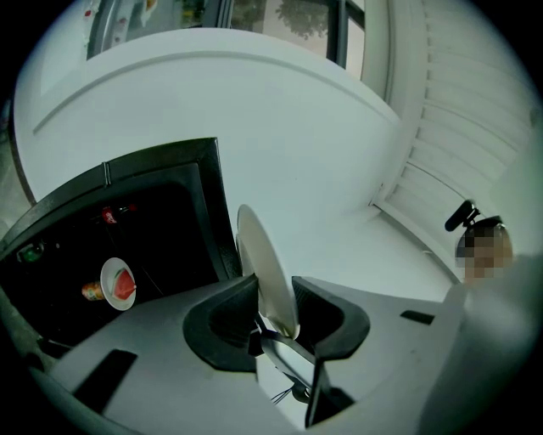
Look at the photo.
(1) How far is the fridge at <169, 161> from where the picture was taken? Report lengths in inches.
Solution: Approximately 3.4 inches.
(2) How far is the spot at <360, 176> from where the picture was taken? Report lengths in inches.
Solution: Approximately 35.0 inches.
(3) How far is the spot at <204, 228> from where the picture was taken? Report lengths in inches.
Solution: Approximately 4.9 inches.
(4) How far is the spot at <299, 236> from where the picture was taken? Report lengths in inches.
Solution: Approximately 35.9 inches.
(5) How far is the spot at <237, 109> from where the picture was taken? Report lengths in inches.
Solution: Approximately 13.5 inches.
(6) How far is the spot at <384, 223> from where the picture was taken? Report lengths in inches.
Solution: Approximately 46.9 inches.
